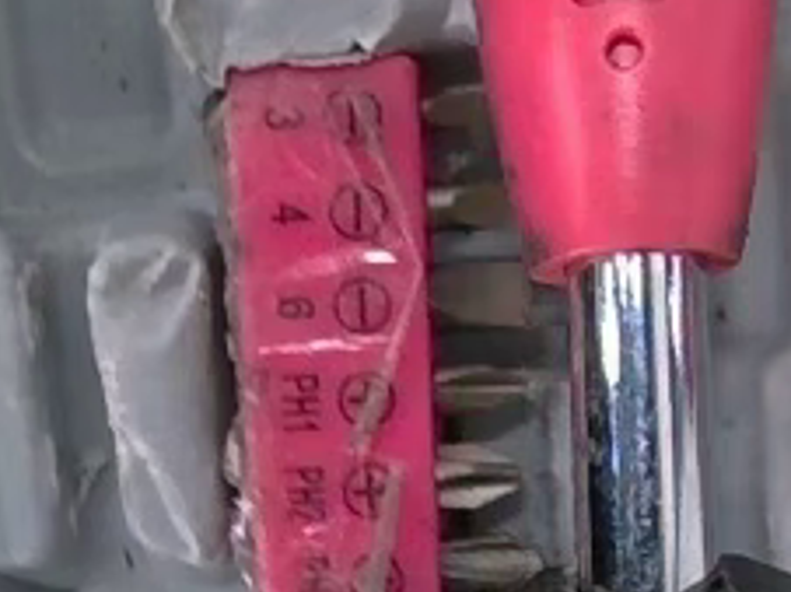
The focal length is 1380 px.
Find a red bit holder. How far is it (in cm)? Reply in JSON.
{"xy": [320, 145], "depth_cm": 11.4}
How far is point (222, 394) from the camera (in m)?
0.122
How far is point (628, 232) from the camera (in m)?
0.098
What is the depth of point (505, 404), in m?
0.122
